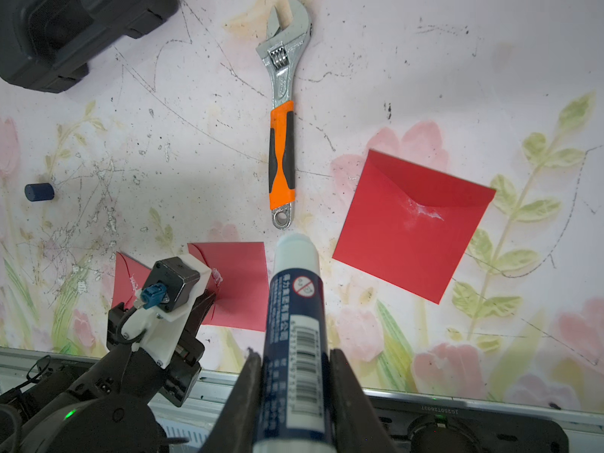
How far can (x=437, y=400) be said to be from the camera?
27.2cm

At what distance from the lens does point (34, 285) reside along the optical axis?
452 mm

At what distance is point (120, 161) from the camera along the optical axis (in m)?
0.33

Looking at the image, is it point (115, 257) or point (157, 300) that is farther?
point (115, 257)

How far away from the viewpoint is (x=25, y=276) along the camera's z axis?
455 millimetres

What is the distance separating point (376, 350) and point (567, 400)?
0.537 feet

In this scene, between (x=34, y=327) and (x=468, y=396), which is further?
(x=34, y=327)

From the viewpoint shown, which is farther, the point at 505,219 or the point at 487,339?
the point at 487,339

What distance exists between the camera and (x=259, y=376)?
0.268ft

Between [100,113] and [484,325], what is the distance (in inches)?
19.85

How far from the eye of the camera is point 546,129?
20.5 cm

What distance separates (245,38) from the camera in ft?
0.83

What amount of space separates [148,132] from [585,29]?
415 mm

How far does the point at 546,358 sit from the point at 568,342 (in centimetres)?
2.1

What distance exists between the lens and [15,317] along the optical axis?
495 mm

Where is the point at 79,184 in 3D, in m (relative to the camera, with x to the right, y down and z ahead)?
(-0.334, -0.060, 0.363)

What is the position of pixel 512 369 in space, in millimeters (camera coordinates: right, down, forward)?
(197, 125, 249)

